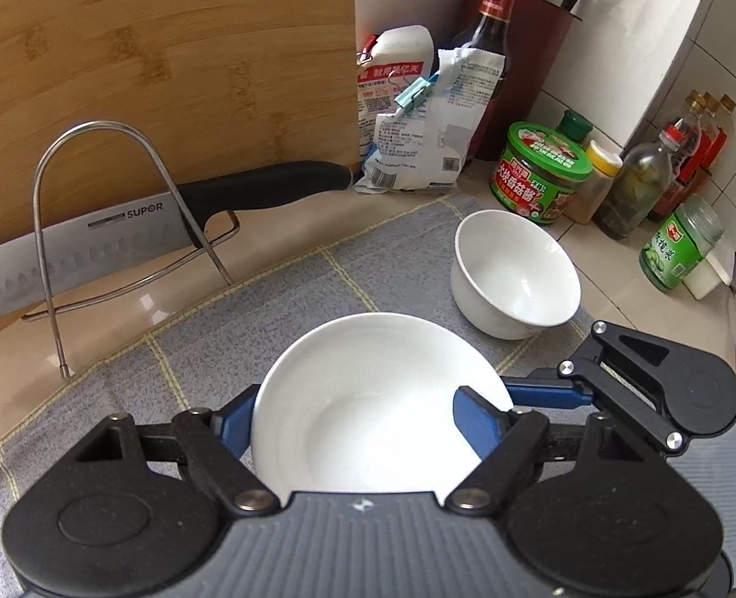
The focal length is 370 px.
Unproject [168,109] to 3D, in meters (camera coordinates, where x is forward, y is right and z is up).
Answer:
(0.163, -0.111, 0.106)

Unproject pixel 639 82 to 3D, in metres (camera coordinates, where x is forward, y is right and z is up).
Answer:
(0.284, 0.318, 0.253)

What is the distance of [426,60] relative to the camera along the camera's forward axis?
0.30 meters

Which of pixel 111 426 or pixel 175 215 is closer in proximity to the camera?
pixel 111 426

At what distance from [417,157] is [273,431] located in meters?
0.27

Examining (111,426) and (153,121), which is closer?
(111,426)

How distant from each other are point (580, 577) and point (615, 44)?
1.620ft

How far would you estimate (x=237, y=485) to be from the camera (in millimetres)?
64

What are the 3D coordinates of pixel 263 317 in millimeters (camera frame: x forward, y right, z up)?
(241, -70, -12)

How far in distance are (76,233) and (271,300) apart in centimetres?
13.9

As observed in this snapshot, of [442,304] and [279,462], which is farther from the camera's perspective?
[442,304]

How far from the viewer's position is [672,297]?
36.3 centimetres

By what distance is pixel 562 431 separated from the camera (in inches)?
3.45

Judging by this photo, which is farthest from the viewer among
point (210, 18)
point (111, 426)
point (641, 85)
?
point (641, 85)

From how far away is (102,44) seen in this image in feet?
0.38

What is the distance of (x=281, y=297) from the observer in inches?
9.94

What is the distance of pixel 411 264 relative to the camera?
11.61 inches

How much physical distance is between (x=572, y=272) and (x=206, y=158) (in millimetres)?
272

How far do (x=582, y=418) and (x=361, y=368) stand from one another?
0.20 metres

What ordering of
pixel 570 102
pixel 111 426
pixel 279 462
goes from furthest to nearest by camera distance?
1. pixel 570 102
2. pixel 279 462
3. pixel 111 426

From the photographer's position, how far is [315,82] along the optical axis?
0.22 meters

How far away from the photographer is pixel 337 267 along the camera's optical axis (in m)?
0.28

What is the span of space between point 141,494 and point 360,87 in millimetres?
339
